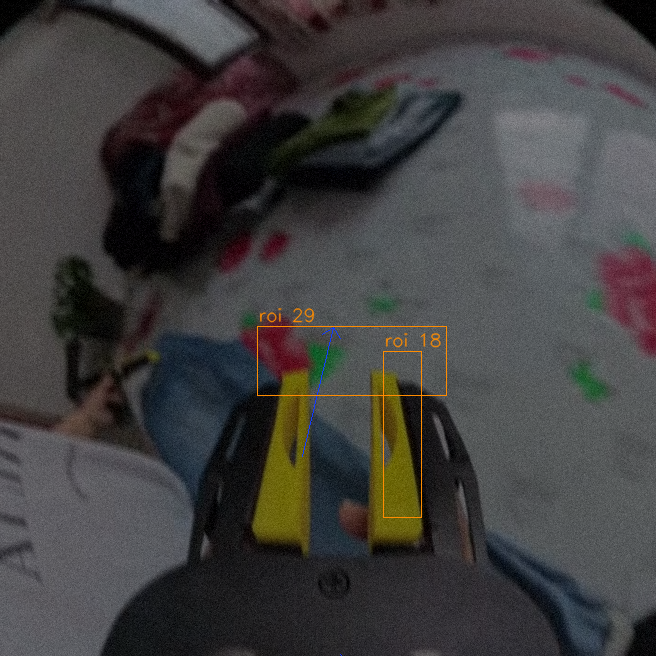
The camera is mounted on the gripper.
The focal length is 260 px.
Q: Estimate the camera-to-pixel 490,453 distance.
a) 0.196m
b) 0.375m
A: a
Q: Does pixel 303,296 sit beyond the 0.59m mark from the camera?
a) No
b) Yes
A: a
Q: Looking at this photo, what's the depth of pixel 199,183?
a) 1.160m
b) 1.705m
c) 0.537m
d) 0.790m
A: c
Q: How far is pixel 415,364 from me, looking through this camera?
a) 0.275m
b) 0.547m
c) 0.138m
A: a
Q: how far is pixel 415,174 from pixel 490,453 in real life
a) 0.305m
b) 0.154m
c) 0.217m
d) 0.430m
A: d
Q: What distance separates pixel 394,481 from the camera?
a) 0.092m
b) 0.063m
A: b
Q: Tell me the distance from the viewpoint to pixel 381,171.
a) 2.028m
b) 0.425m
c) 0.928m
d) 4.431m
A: b
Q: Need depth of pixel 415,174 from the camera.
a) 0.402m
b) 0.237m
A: a
